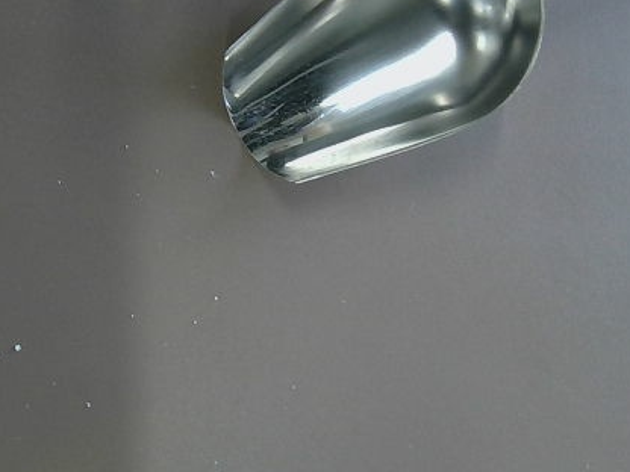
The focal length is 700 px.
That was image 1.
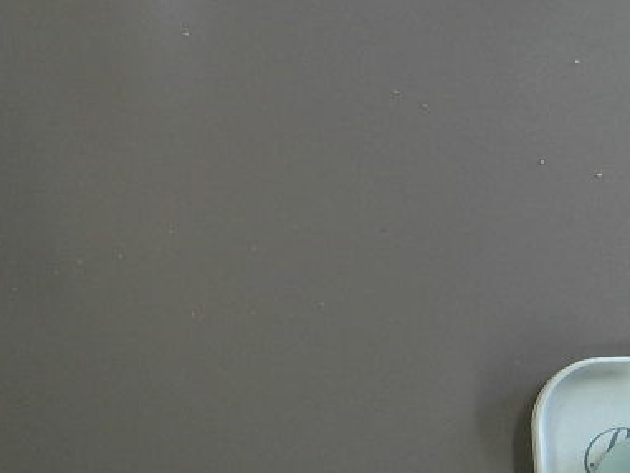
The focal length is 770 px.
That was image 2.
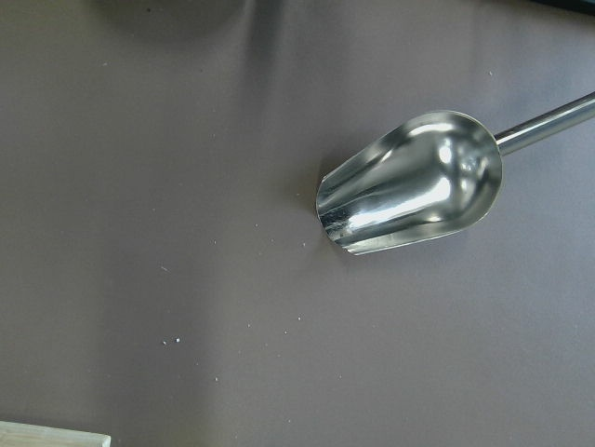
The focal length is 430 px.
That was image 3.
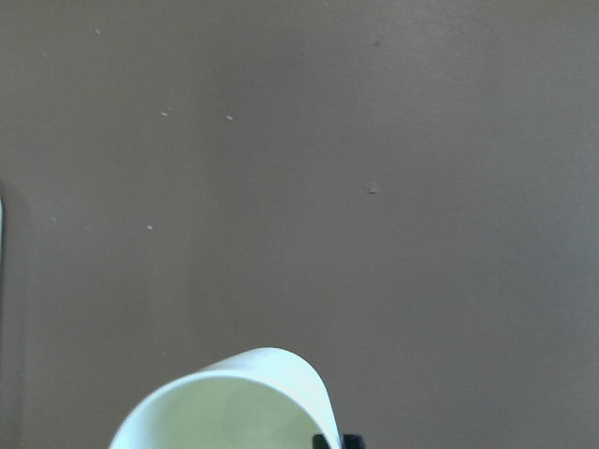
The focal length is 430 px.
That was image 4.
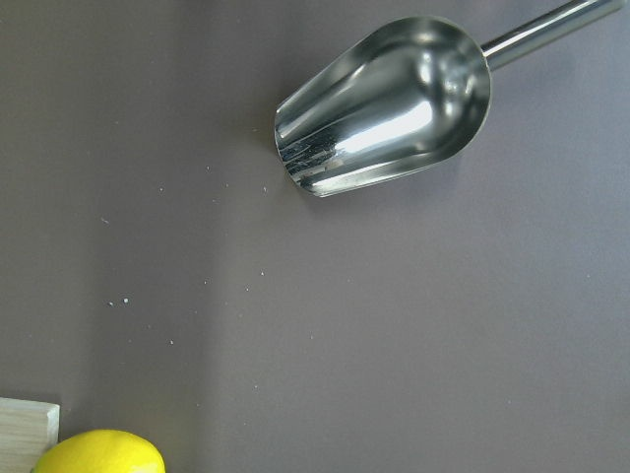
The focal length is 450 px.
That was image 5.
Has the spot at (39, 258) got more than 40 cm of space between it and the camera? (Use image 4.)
no

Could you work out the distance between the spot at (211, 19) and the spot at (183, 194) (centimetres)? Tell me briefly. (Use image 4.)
About 12.3 cm, straight-line.

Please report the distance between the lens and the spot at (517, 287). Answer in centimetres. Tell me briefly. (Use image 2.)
Estimated at 39.1 cm.

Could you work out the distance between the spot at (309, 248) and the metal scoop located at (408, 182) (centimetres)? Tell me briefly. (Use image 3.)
approx 9.9 cm

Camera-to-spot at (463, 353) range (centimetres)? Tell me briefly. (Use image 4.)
Somewhere near 24.5 cm.

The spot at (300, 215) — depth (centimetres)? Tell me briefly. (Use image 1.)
35.5 cm from the camera.

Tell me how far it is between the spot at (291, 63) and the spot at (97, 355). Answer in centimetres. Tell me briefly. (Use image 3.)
Roughly 29.2 cm.

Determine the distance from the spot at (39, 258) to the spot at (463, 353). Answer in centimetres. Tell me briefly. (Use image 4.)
Roughly 28.4 cm.

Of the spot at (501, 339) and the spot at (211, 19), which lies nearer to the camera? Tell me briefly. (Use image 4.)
It looks like the spot at (501, 339) is nearer.

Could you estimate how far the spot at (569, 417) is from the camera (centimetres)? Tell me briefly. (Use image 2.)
38.2 cm or so.

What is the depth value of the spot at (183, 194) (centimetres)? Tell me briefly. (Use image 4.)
Roughly 28.7 cm.

